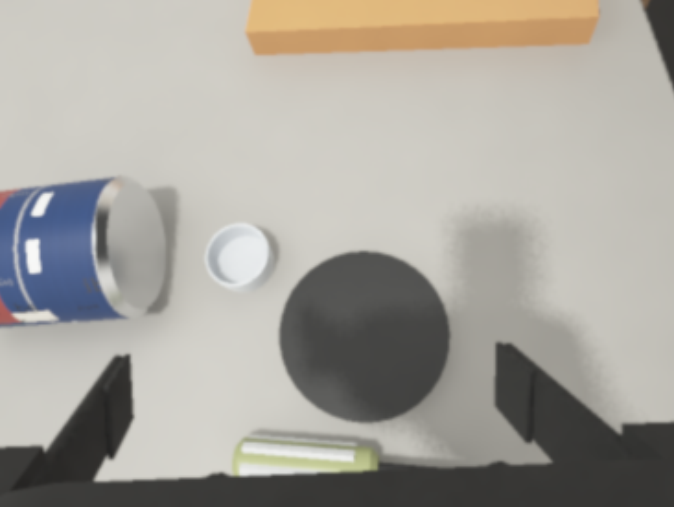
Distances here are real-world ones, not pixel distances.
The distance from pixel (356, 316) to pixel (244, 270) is 67 mm.
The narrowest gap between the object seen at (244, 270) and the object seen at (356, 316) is 15 mm.
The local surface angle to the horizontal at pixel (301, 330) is 0 deg.
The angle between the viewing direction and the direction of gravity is 21 deg.
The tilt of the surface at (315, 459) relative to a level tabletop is 9 deg.
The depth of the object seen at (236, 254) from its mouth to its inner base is 14 mm.
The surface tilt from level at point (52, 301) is 61 deg.
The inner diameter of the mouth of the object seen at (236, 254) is 33 mm.
